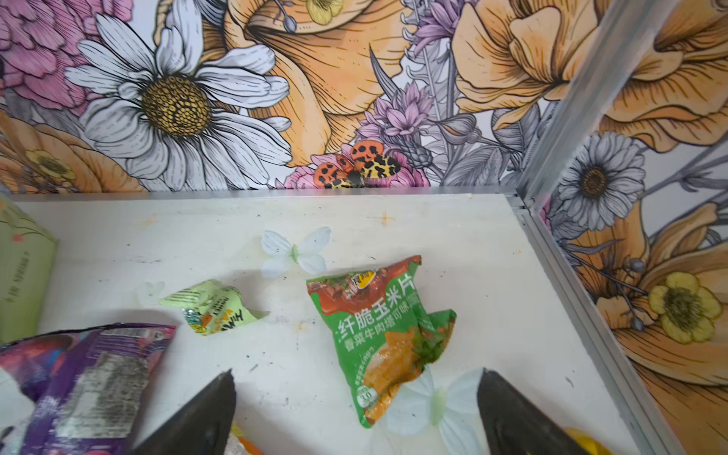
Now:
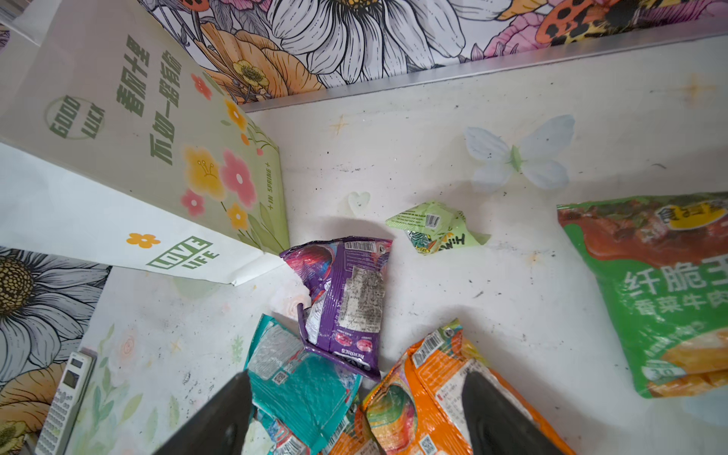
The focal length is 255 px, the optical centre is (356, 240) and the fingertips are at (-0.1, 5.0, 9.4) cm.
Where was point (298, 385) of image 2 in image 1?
out of view
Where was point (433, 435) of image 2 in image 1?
out of view
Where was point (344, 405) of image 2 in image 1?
out of view
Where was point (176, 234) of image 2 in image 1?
out of view
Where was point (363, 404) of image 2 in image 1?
out of view
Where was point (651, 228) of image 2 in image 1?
[350, 289]
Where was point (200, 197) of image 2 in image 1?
out of view
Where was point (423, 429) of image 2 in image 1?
out of view
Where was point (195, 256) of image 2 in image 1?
out of view
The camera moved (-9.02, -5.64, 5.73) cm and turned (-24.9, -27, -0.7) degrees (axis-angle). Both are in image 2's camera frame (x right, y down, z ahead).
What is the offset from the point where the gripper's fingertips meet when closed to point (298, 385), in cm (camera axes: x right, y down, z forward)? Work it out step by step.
Same point in image 1: out of view, so can't triangulate
Depth by eye ≈ 25.3 cm
Right of the camera ≈ -5.8 cm
Down from the camera ≈ 13.4 cm
From the fingertips = (right, down, depth) − fingertips = (-5.8, 13.4, 25.3) − (-0.1, 5.0, 9.4) = (-5.7, 8.4, 15.9) cm
Would closing now pinch that exact spot? no
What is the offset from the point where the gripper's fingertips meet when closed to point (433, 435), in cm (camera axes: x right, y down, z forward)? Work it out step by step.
Same point in image 1: out of view, so can't triangulate
Depth by eye ≈ 20.1 cm
Right of the camera ≈ 6.1 cm
Down from the camera ≈ 14.4 cm
From the fingertips = (right, down, depth) − fingertips = (6.1, 14.4, 20.1) − (-0.1, 5.0, 9.4) = (6.2, 9.4, 10.7) cm
Would closing now pinch that exact spot? no
